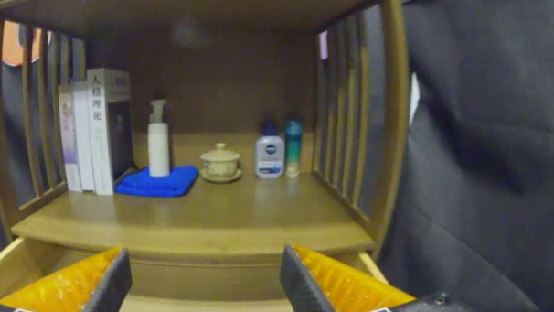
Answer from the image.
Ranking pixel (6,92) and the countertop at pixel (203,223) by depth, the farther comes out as pixel (6,92).
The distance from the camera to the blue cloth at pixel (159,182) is 54.5cm.
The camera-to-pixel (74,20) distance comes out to 38.1cm.
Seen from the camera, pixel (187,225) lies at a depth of 40.1cm.
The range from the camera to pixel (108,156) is 48.3cm.
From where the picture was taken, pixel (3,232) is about 89.6cm away.
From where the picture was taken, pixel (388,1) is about 31.7cm away.
